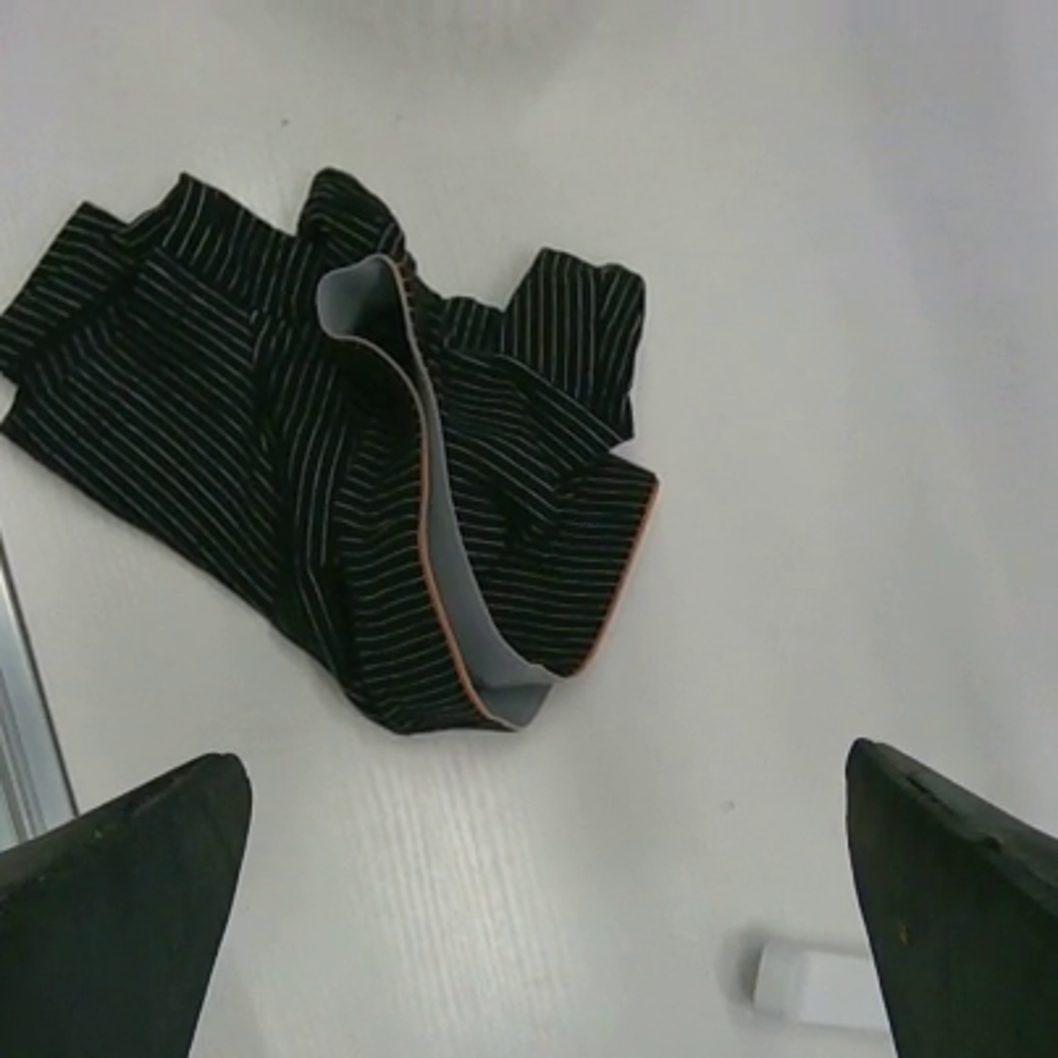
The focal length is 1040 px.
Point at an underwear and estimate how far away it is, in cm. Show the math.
Location: (374, 447)
Edge pixels: (139, 215), (621, 587)
Span in pixels = sqrt((621 - 139)^2 + (587 - 215)^2) = 609 px
Physical span: about 21.7 cm
Distance from the camera = focal length * physical span / span in pixels = 1040 * 21.7 / 609 = 37.1 cm
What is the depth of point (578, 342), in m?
0.393
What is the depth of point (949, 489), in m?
0.487
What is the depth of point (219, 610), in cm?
37.4
